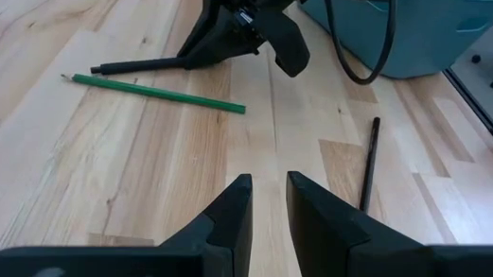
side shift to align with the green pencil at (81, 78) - left 15.8 cm
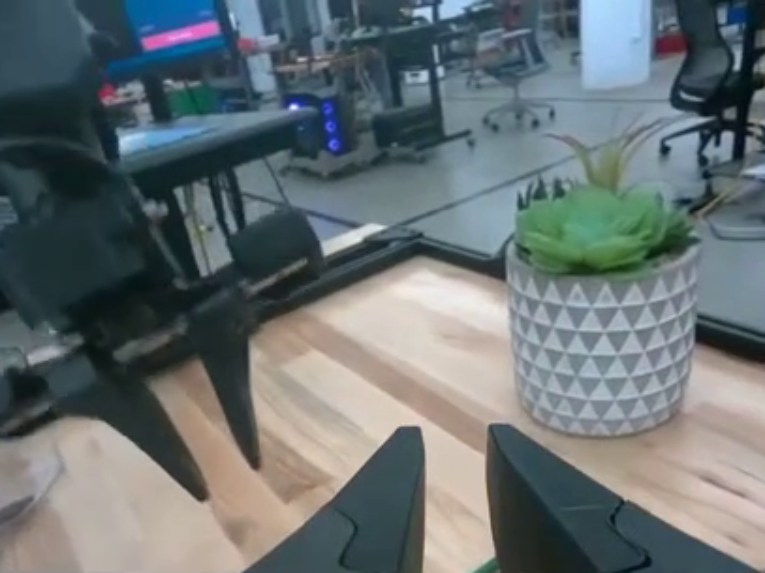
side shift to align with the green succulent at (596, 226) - right 11.8 cm
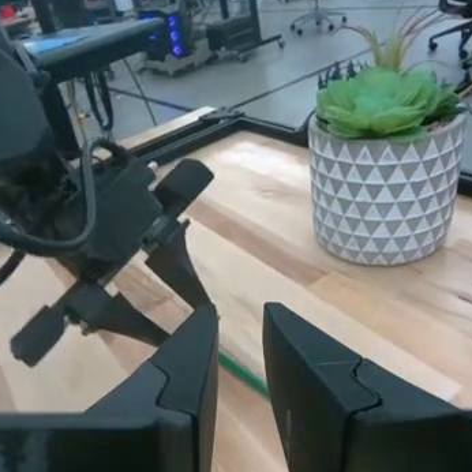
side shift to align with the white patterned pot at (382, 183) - right 14.2 cm
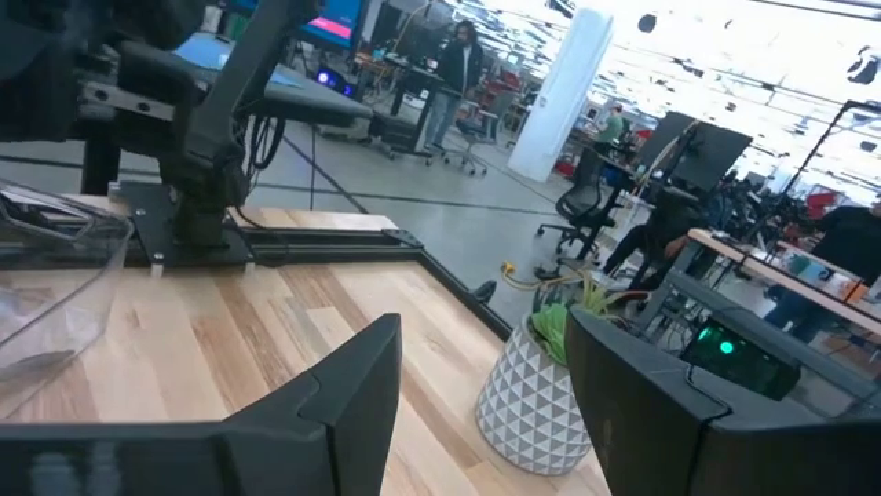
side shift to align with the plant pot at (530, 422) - right 7.6 cm
